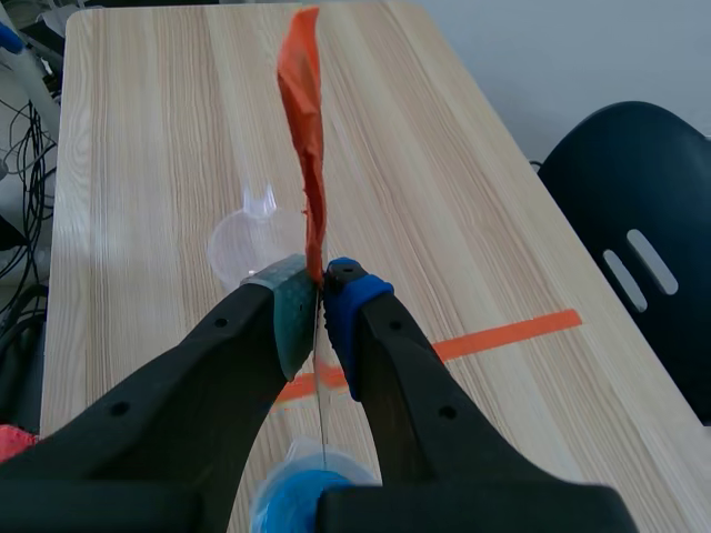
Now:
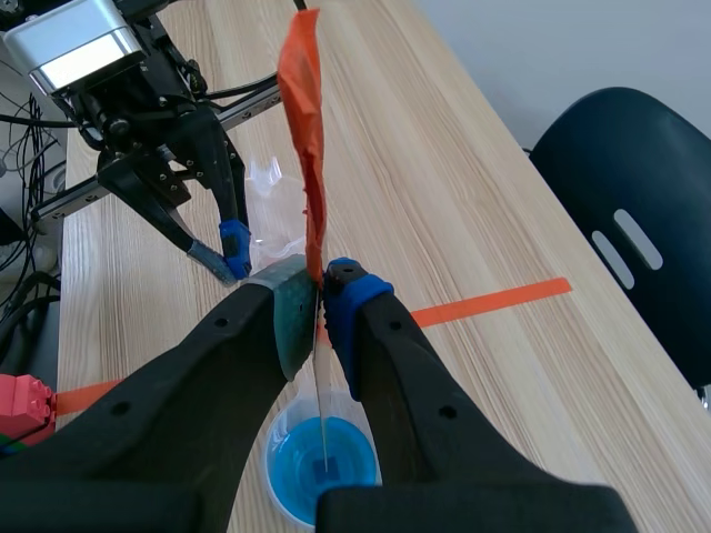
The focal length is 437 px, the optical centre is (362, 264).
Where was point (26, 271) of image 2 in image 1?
[26, 277]
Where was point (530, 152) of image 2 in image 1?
[540, 166]
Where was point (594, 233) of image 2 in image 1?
[606, 252]
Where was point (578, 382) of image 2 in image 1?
[586, 426]
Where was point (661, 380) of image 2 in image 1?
[675, 423]
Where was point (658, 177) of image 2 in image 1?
[675, 198]
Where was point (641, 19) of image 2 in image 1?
[660, 23]
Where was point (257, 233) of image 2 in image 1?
[253, 262]
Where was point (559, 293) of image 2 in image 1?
[568, 327]
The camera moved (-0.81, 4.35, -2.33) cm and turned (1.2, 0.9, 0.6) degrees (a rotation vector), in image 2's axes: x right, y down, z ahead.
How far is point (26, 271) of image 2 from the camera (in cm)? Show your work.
Same point in image 1: (26, 277)
Lens distortion: too large to triangulate
Depth by eye ≈ 109.5 cm
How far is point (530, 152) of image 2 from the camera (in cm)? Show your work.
Same point in image 1: (540, 166)
Lens distortion: small
Without the rotation = (540, 166) rotated by (-1.2, -0.9, -0.6) degrees = (530, 174)
Parallax in y = 174 − 152 = 22 px
Pixels from centre = 174 − 264 = -90 px
Depth = (focal length × move down − pixels from centre × move ahead) ÷ parallax = (437 × 4.35 − (-90) × (-2.33)) ÷ 22 = (1900.95 − 209.7) ÷ 22 = 1691.25 ÷ 22 = 76.9 cm
